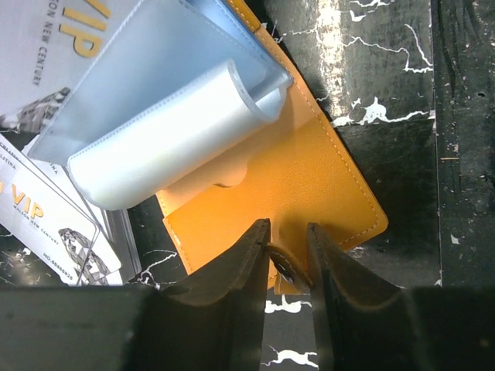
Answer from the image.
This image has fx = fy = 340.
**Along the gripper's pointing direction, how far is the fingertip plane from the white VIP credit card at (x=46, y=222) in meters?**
Around 0.028 m forward.

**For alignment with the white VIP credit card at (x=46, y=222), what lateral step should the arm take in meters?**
My estimate is 0.144 m left.

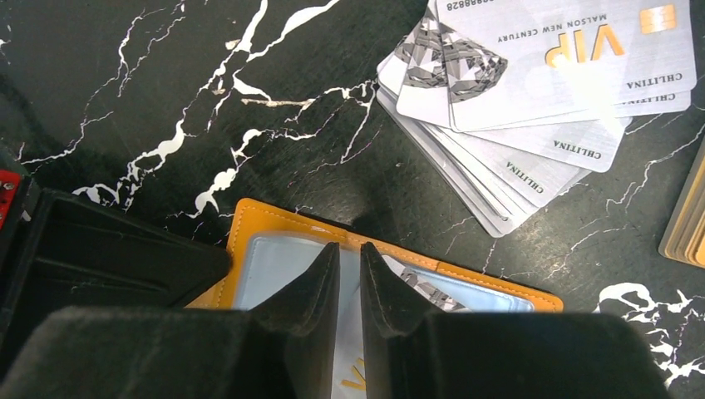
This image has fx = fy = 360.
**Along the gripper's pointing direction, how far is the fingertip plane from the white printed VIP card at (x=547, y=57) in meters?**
Around 0.047 m forward.

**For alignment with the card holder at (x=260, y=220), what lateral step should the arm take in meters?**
My estimate is 0.044 m left.

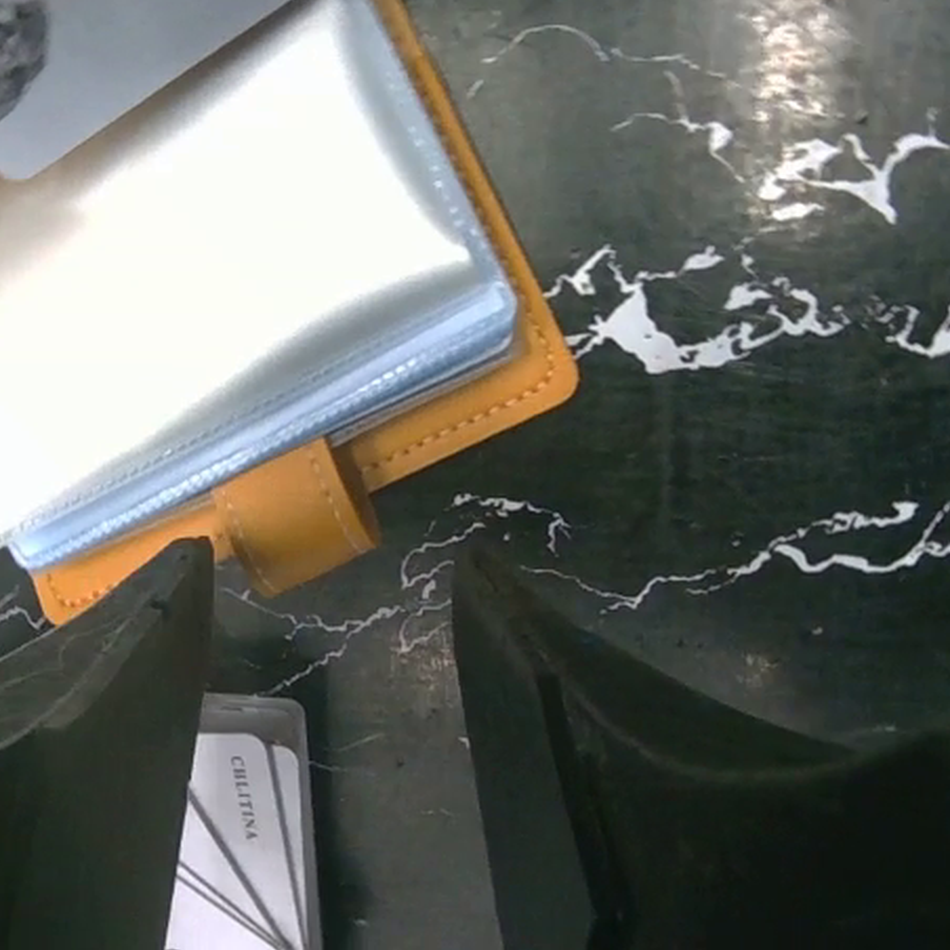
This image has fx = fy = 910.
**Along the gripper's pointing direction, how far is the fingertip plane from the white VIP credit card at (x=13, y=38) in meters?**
Around 0.021 m forward.

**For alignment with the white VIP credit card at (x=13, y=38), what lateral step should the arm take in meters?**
My estimate is 0.035 m left.

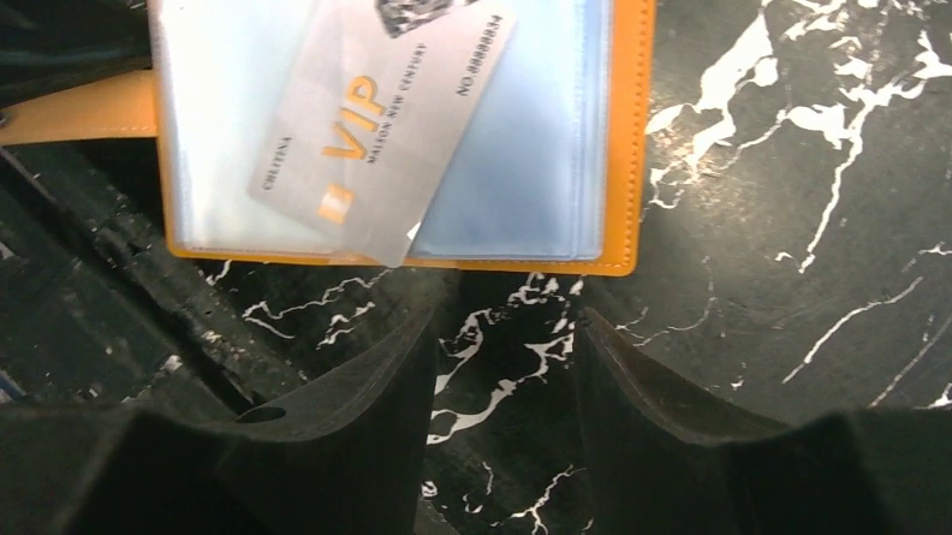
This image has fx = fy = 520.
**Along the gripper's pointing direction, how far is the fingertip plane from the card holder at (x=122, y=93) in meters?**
Around 0.064 m forward.

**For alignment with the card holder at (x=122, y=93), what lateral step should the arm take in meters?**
My estimate is 0.121 m left.

